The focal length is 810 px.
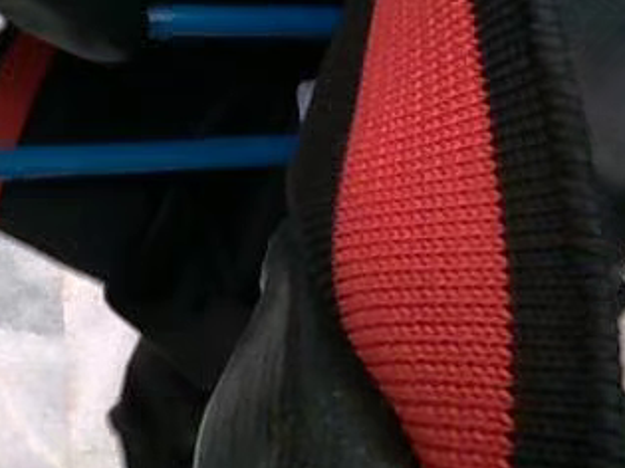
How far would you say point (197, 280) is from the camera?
0.738 ft

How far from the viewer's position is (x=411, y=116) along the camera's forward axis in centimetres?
6.5

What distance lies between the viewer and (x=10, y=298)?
2.944ft

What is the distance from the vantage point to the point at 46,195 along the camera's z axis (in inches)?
8.29

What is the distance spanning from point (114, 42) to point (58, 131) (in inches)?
1.95

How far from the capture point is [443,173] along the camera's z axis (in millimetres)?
62

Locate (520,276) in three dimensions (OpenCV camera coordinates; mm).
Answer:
(15, 3, 56)

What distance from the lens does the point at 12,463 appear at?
2.657ft

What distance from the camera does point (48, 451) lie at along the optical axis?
826 millimetres

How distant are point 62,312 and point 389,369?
0.898 m

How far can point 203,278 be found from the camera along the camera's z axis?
0.224m

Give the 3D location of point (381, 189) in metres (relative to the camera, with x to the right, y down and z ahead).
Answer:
(0.006, -0.004, 0.066)

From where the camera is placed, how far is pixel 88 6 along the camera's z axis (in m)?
0.150

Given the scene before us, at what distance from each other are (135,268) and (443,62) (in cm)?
17.1

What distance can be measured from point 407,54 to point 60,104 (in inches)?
5.75

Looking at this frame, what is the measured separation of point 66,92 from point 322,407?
15.3 centimetres

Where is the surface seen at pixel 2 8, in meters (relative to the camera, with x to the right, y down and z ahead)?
(-0.058, -0.042, 0.146)
